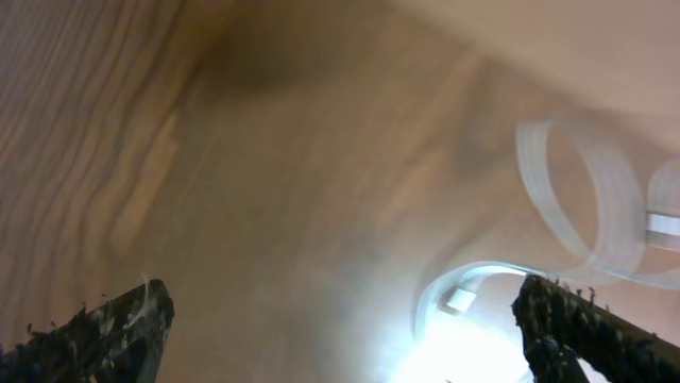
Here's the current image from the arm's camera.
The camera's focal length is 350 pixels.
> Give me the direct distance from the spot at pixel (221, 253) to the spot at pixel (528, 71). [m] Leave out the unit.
0.29
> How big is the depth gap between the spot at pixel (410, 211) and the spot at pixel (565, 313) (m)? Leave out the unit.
0.20
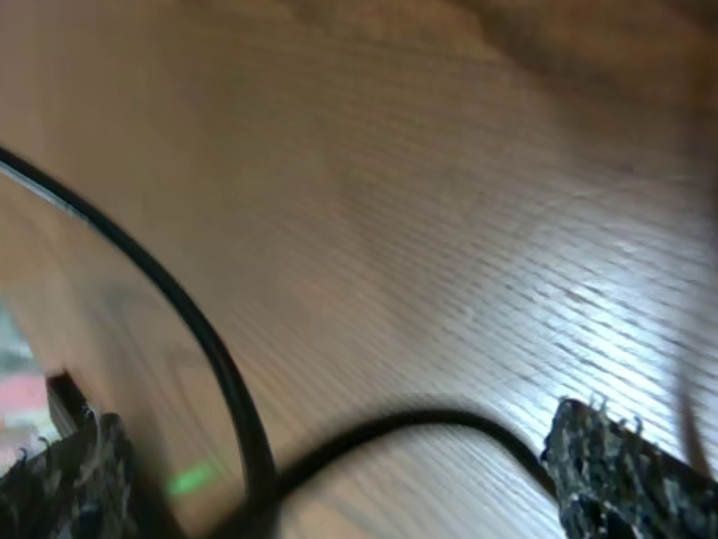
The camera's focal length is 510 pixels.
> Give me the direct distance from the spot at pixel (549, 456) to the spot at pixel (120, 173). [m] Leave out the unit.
0.31
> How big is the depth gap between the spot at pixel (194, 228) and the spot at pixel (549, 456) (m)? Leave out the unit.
0.17
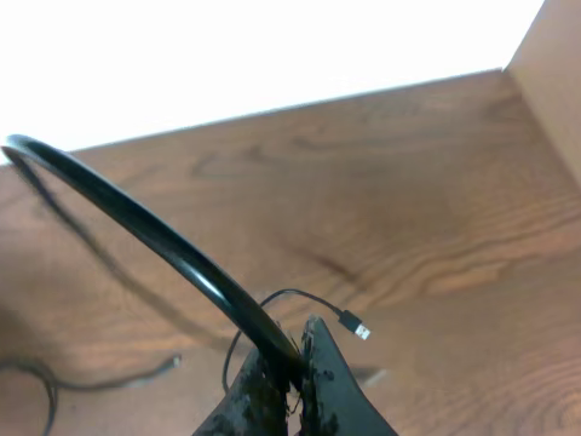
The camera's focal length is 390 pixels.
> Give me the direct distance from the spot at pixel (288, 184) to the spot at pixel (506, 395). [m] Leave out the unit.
0.39
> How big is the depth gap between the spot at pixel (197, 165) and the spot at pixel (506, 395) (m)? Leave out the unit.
0.15
